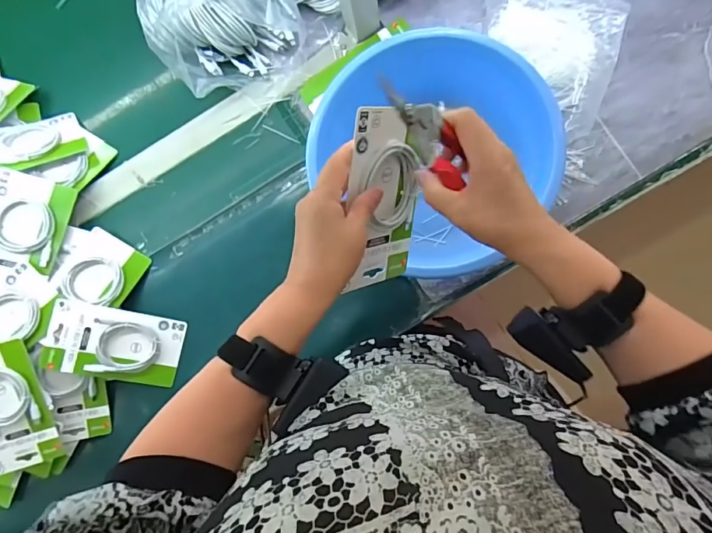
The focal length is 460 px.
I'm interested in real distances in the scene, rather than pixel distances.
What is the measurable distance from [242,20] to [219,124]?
0.157 m

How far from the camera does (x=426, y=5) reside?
702 mm

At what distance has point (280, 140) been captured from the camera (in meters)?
0.723

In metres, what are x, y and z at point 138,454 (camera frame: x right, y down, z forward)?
(-0.156, 0.135, 0.333)

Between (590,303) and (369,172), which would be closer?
(590,303)

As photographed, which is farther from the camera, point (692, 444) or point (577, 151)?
point (577, 151)

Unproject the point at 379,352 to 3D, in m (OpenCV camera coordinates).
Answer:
(0.024, 0.086, 0.457)

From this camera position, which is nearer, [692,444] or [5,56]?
[692,444]

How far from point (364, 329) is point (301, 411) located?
0.319 metres

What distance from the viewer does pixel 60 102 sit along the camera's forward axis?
810mm

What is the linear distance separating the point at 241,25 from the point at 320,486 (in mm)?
688

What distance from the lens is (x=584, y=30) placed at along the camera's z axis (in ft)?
2.139

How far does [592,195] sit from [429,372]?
1.524 feet

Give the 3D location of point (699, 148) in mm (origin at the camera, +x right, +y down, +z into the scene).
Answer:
(473, -162, 624)

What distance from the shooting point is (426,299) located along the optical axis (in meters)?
0.667

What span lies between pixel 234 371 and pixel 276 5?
1.942 ft

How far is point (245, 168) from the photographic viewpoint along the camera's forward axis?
726 millimetres

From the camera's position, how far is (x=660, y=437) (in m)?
0.305

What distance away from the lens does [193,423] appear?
1.092ft

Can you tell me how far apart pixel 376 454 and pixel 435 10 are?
683mm

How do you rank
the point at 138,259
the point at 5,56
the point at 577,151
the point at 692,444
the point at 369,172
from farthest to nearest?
1. the point at 5,56
2. the point at 138,259
3. the point at 577,151
4. the point at 369,172
5. the point at 692,444

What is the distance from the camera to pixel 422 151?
34.6cm

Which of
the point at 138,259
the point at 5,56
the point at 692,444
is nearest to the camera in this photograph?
the point at 692,444
